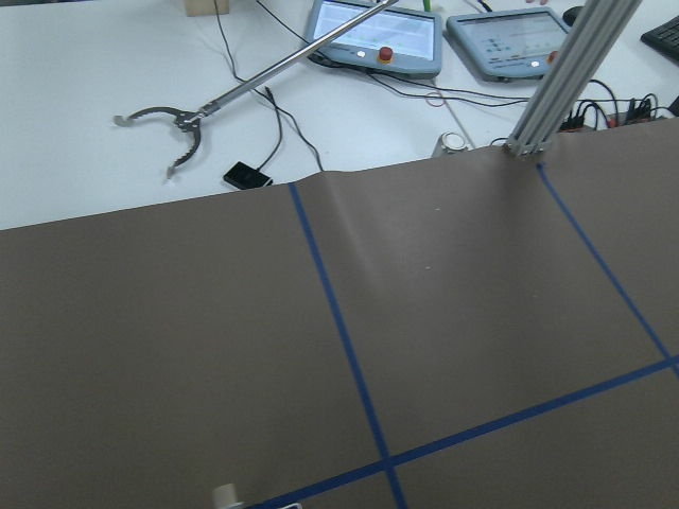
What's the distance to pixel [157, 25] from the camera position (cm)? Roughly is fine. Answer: The depth is 104 cm.
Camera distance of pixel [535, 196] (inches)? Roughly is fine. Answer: 30 in or so.
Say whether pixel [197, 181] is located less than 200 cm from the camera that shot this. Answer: yes
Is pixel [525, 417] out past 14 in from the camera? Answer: yes
